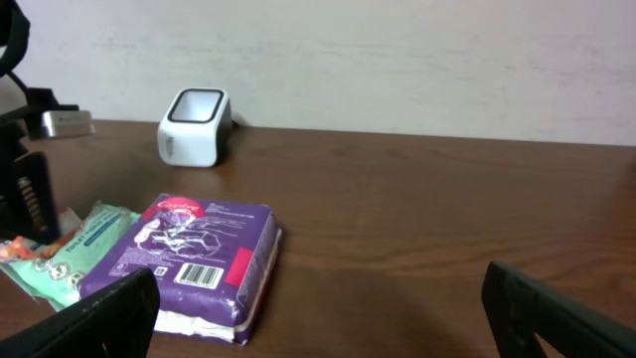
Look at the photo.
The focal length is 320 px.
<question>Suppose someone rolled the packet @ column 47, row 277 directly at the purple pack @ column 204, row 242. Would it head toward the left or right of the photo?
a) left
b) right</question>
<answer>b)</answer>
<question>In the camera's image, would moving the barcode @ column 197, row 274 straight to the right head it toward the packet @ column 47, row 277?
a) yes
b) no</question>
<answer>b)</answer>
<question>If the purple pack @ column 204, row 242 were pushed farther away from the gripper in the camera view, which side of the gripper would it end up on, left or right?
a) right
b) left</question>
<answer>b)</answer>
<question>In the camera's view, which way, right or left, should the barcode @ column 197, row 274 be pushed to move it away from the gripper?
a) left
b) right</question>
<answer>a)</answer>
